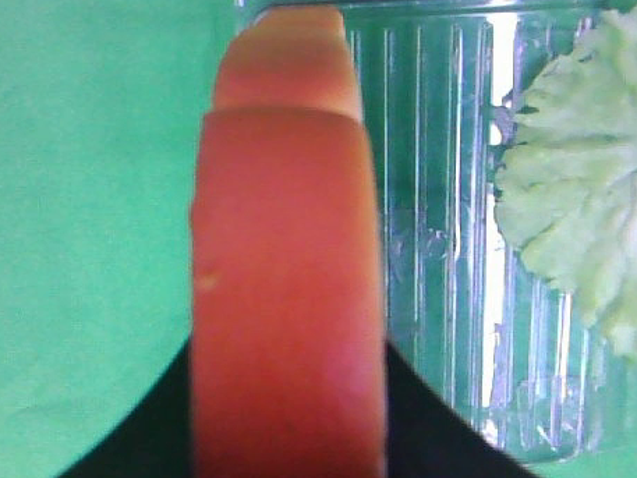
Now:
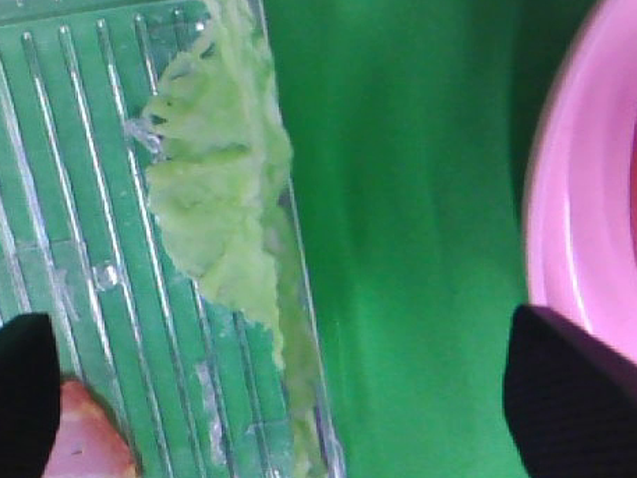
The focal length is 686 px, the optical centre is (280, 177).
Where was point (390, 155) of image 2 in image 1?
out of view
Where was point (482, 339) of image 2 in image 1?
out of view
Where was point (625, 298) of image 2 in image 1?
out of view
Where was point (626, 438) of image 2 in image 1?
on the gripper
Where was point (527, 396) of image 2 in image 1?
on the gripper
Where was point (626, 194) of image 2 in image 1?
out of view
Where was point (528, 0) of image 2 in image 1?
out of view
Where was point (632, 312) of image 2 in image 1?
out of view
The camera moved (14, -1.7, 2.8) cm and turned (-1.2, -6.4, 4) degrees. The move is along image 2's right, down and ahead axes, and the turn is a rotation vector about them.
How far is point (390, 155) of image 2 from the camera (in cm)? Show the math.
Same point in image 1: out of view, so can't triangulate
Depth ≈ 19.8 cm
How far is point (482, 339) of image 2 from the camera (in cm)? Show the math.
Same point in image 1: out of view, so can't triangulate
Depth ≈ 21.0 cm
